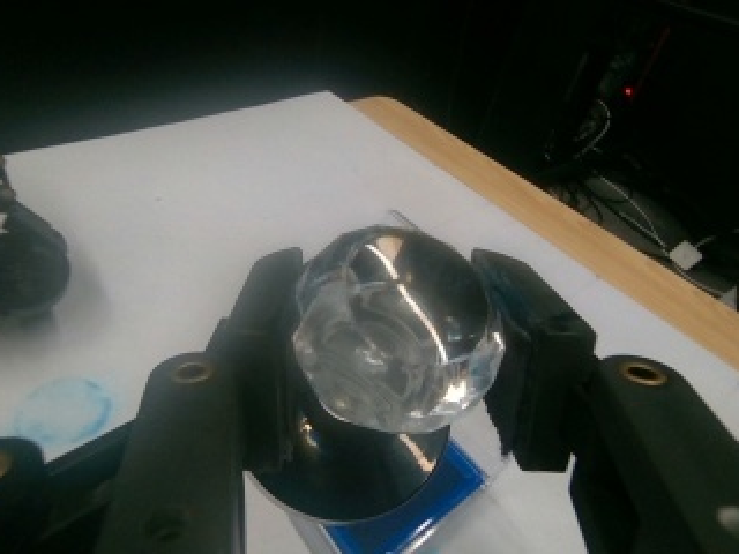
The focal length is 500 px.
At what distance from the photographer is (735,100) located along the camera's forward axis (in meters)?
1.528

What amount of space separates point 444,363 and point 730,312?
0.471 meters

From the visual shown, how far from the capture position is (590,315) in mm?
392

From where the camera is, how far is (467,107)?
1.531 meters

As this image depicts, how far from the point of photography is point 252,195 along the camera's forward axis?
449 mm

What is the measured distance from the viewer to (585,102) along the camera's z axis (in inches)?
69.44

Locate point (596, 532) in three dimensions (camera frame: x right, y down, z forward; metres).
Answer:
(0.030, 0.034, 0.068)

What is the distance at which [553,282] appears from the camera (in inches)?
16.30

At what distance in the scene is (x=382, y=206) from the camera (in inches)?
18.18

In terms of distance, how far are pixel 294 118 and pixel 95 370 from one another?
1.208 ft

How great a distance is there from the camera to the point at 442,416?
0.269 feet

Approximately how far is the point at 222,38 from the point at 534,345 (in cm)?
99.8

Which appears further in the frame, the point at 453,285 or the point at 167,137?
the point at 167,137

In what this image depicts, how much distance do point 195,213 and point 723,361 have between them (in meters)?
0.438

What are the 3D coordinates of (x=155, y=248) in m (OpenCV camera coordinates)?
(-0.166, -0.022, 0.381)

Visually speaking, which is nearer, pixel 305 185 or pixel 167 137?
pixel 305 185

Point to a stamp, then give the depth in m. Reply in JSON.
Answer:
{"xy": [393, 335], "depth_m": 0.083}

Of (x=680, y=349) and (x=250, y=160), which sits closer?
(x=680, y=349)
